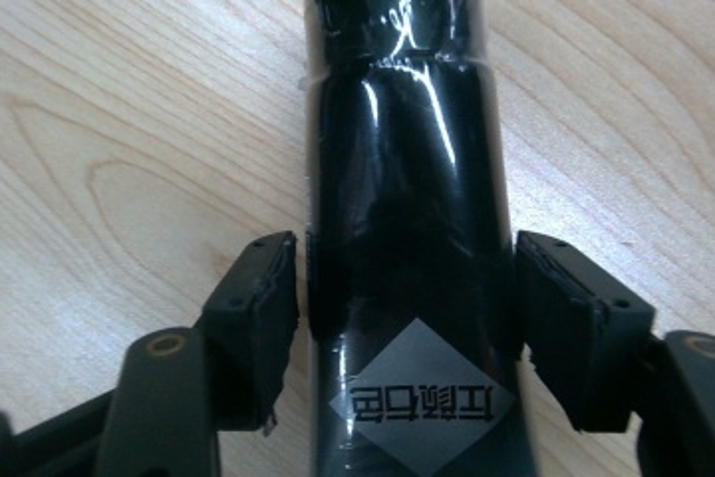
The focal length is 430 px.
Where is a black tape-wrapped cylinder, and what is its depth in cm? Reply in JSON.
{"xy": [410, 241], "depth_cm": 7.7}
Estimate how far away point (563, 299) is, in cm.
7.4
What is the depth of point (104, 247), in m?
0.12
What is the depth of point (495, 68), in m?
0.12
